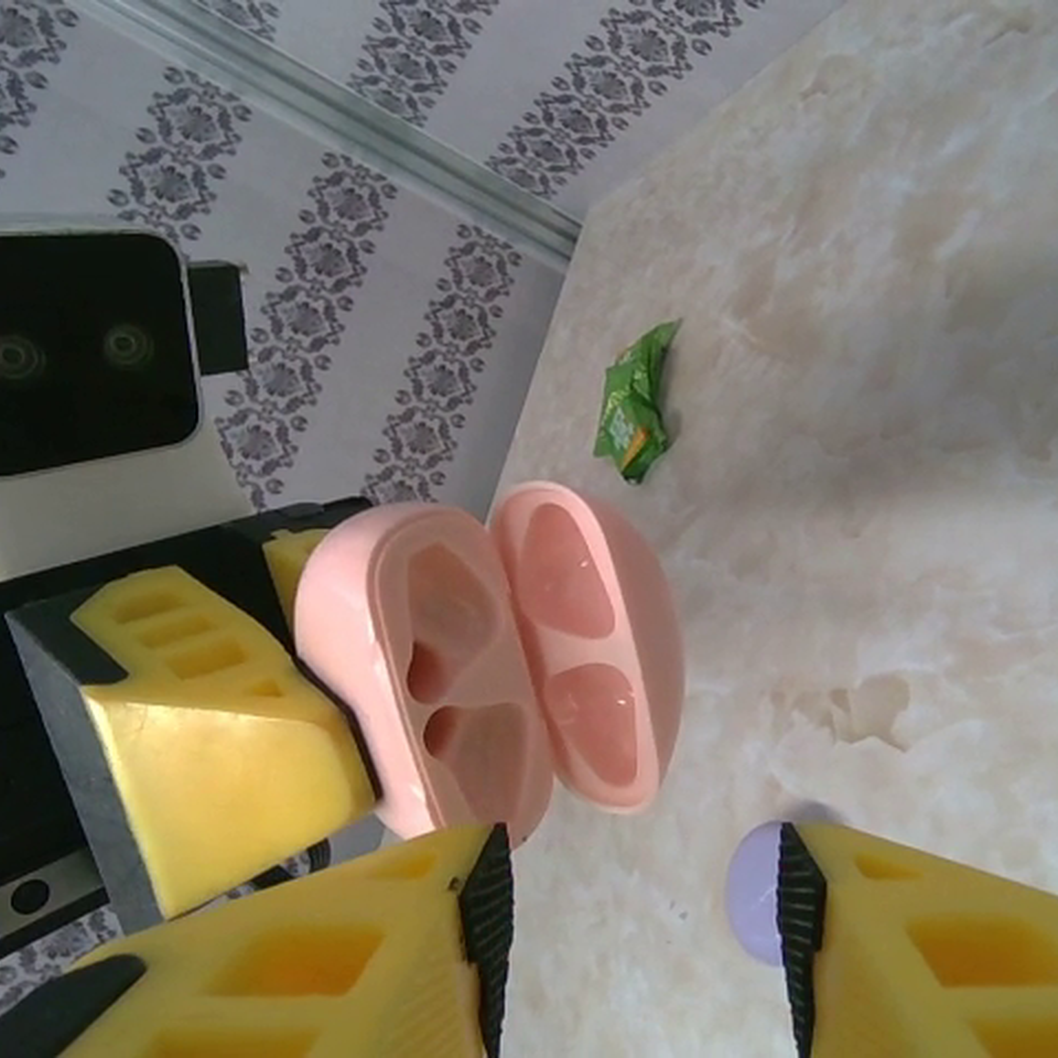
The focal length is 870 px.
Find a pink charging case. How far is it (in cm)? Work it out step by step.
Location: (501, 660)
Endpoints: (334, 691), (679, 640)
Apparent size = √((679 - 334)² + (691 - 640)²) = 349 px
Actual size ≈ 4.6 cm
Distance = focal length × actual size / apparent size = 870 × 4.6 / 349 = 11.5 cm
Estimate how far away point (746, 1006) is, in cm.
32.2
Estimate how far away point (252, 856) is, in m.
0.114
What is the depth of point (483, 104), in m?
0.733
